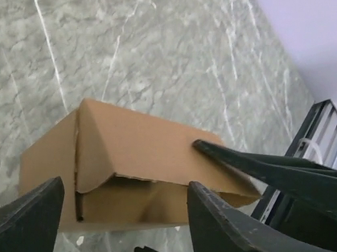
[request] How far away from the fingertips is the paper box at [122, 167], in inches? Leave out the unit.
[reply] 0.4
